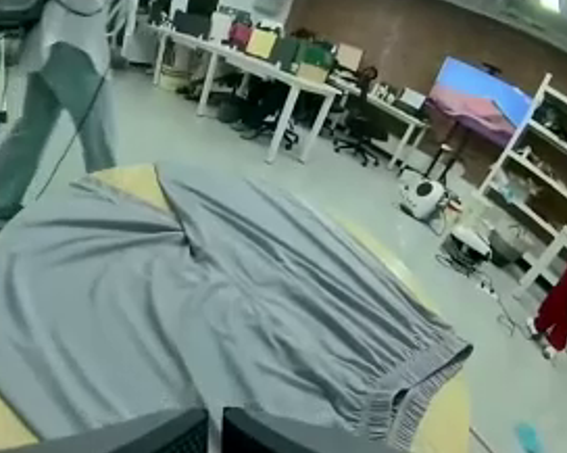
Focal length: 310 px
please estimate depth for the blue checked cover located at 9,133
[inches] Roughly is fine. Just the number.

Not in frame.

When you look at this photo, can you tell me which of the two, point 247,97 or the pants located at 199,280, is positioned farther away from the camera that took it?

point 247,97

